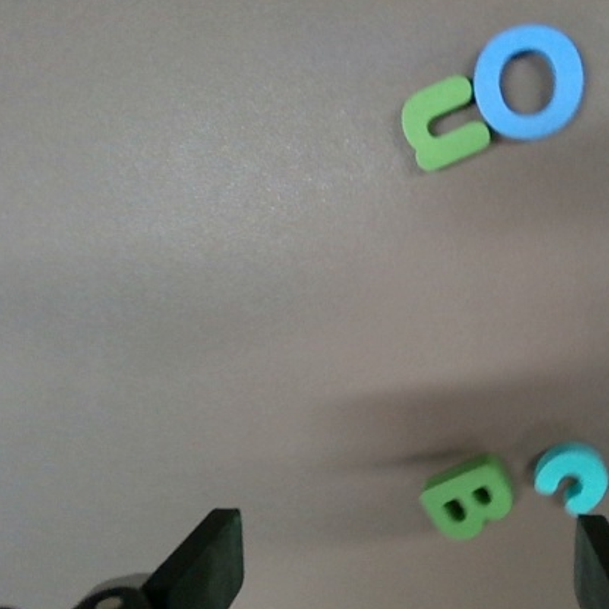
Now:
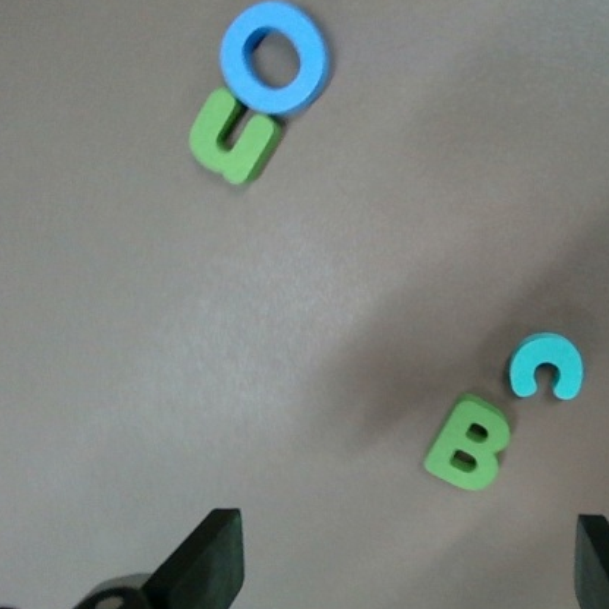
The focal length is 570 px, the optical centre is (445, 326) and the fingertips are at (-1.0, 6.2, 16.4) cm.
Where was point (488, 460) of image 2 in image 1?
[477, 520]
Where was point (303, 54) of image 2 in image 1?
[557, 97]
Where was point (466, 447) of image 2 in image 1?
[465, 501]
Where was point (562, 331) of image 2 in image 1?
[600, 451]
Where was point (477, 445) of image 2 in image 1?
[476, 505]
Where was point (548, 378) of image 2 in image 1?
[566, 483]
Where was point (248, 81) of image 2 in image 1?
[493, 88]
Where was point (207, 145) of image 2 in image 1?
[417, 118]
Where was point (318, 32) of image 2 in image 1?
[582, 83]
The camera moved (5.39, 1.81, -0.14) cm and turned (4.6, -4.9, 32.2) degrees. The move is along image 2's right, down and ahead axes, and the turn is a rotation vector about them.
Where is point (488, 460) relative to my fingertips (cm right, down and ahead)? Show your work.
Same point in image 1: (477, 520)
Lens distortion: small
With the camera's turn undone = (477, 520) rotated by (-4.6, 4.9, -32.2) degrees = (642, 511)
Disparity in x = 642 − 488 = 154 px
Pixels from centre = 642 − 445 = 197 px
Depth = (focal length × move right − pixels from centre × move ahead) ÷ disparity = (570 × 5.39 − 197 × (-0.14)) ÷ 154 = (3072.3 − (-27.58)) ÷ 154 = 3099.88 ÷ 154 = 20.1 cm
Right of the camera = (x − centre x) × depth ÷ focal length = (488 − 445) × 20.1 ÷ 570 = 1.5 cm
Down from the camera = (y − centre y) × depth ÷ focal length = (460 − 326) × 20.1 ÷ 570 = 4.7 cm
Offset = (right, down, depth) − fingertips = (1.5, 4.7, 20.1) − (-1.0, 6.2, 16.4) = (2.5, -1.5, 3.7) cm
Is that point where the fingertips would close? no
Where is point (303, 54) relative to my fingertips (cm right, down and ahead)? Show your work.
Same point in image 1: (557, 97)
Lens distortion: small
With the camera's turn undone = (557, 97) rotated by (-4.6, 4.9, -32.2) degrees = (476, 108)
Disparity in x = 476 − 303 = 173 px
Pixels from centre = 476 − 445 = 31 px
Depth = (focal length × move right − pixels from centre × move ahead) ÷ disparity = (570 × 5.39 − 31 × (-0.14)) ÷ 173 = (3072.3 − (-4.34)) ÷ 173 = 3076.64 ÷ 173 = 17.8 cm
Right of the camera = (x − centre x) × depth ÷ focal length = (303 − 445) × 17.8 ÷ 570 = -4.4 cm
Down from the camera = (y − centre y) × depth ÷ focal length = (54 − 326) × 17.8 ÷ 570 = -8.5 cm
Offset = (right, down, depth) − fingertips = (-4.4, -8.5, 17.8) − (-1.0, 6.2, 16.4) = (-3.4, -14.7, 1.4) cm
Is that point where the fingertips would close? no
